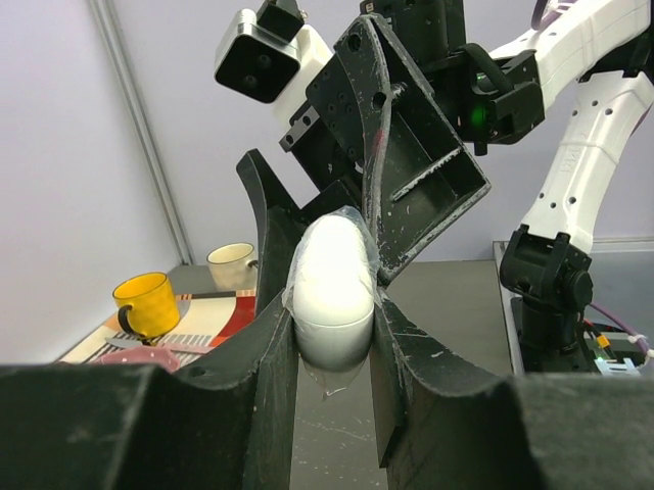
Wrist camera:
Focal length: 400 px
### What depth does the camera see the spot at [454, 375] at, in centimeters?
7.2 cm.

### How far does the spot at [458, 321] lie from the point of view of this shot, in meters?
0.584 m.

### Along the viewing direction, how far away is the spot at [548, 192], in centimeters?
44.1 cm.

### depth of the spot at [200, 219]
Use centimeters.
95.8 cm.

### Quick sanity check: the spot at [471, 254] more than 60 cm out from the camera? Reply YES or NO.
YES.

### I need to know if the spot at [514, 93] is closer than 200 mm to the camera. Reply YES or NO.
NO.

